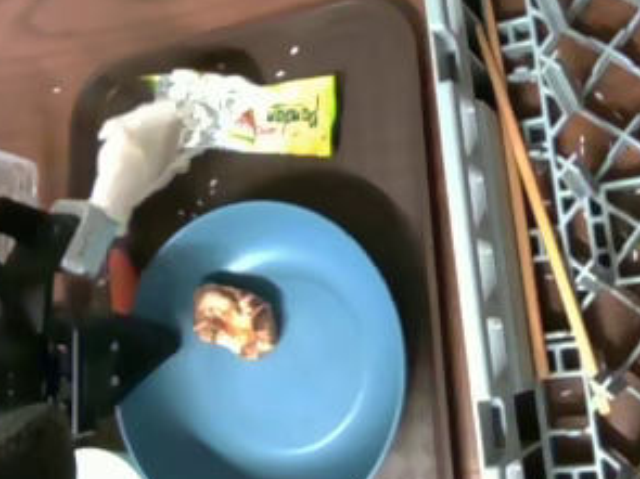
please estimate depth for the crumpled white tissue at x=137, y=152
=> 54.8 cm
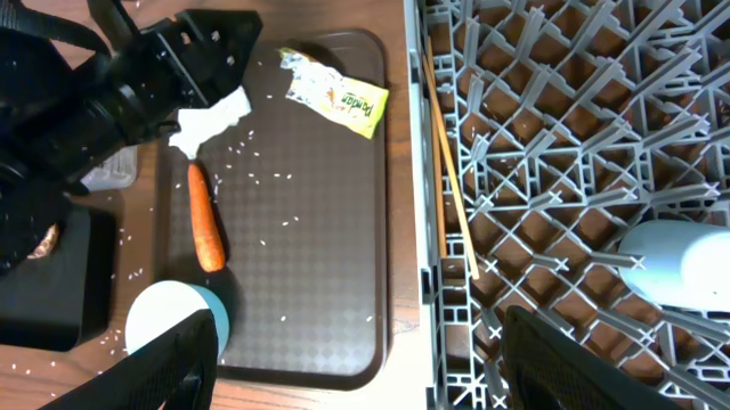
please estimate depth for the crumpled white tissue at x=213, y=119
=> 46.4 cm
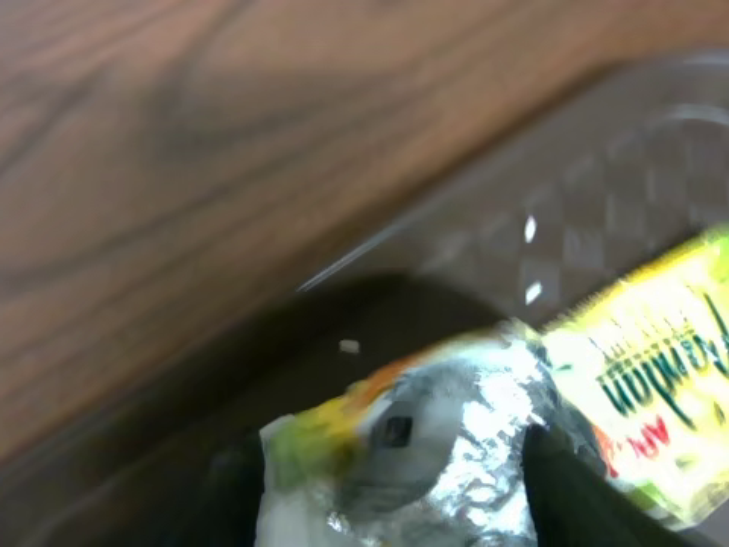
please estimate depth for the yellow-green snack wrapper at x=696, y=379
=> 12.0 cm
